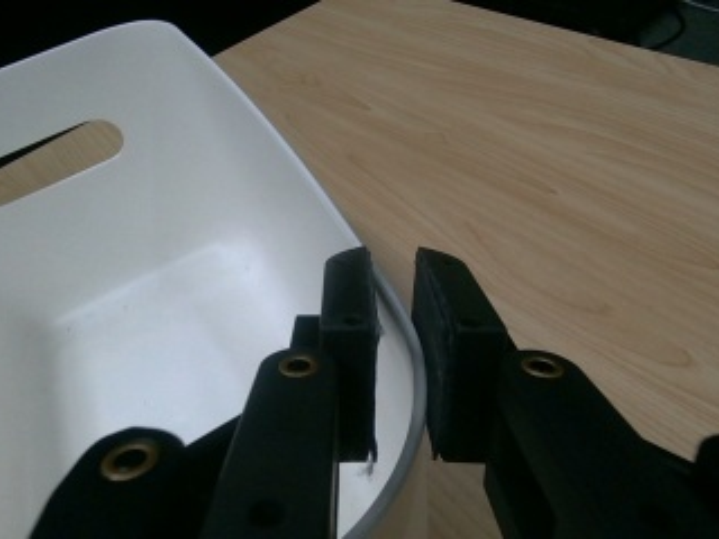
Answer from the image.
Does point (75, 257) lie farther from the camera than point (580, 398)? Reply YES or NO.
YES

What is the true 3D distance from point (360, 90) to point (75, 257), in centimetres?
27.9

For this image, is the camera closer to point (360, 90) or not, when compared with point (484, 515)? Reply YES or NO.
NO

Range to point (340, 369), in centimetres?
7.5

Tell me the distance from the camera to point (661, 355). (in centimetres)
23.8

From the camera, how far is point (592, 373), in centimetres?
23.8

